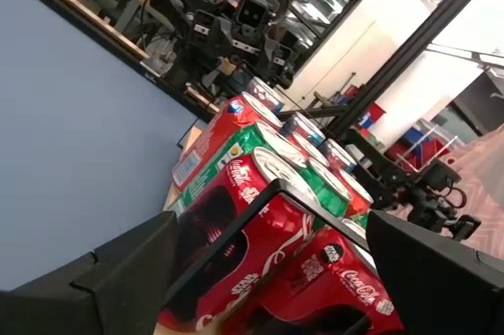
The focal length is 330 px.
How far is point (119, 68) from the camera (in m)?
0.659
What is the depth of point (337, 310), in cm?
19.2
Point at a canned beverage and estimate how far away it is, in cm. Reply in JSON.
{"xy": [242, 110], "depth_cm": 30.5}
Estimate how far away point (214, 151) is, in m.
0.300
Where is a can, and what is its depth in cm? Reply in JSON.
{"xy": [323, 305], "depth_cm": 19.3}
